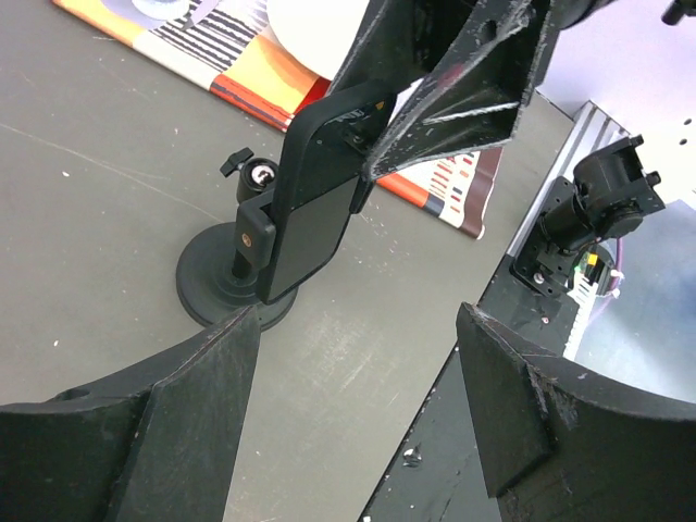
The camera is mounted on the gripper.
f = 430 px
Between pixel <108, 27> and pixel <22, 350>, the lens is nearest to pixel <22, 350>.
Between pixel <204, 505> and pixel <305, 402>, the lens is nearest to pixel <204, 505>.
Between pixel <561, 207> and pixel <665, 136>, the lens is nearest to pixel <665, 136>.
The distance between the lens and pixel <439, 305> is 46.7 centimetres.
Pixel <108, 27> and pixel <22, 350> sit about 35.1 centimetres from each other.
distance from pixel <305, 402> to pixel <561, 207> is roughly 37.9 centimetres
